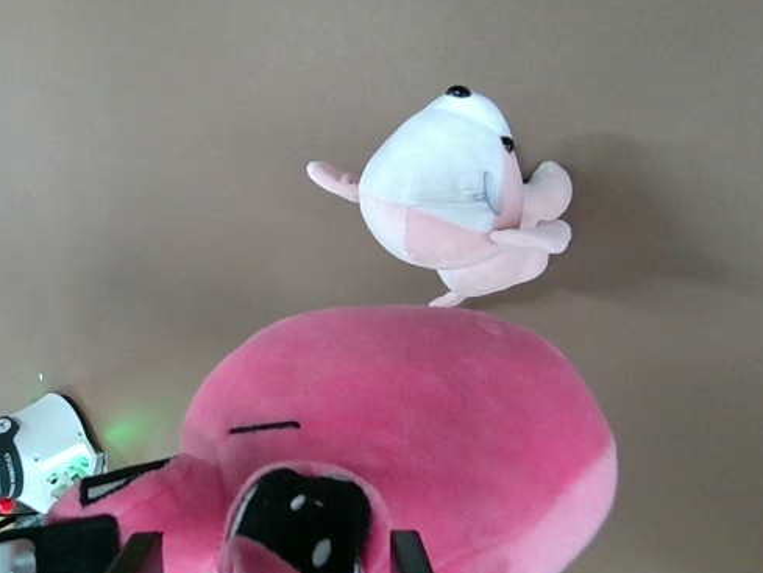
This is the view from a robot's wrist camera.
### Which is nearer to bumping into the top border of the picture: the pink toy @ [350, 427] or the ear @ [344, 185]?
A: the ear B: the pink toy
A

### If a depth cutoff kept only the closer of the ear and the pink toy, would the ear be cut out?
A: yes B: no
A

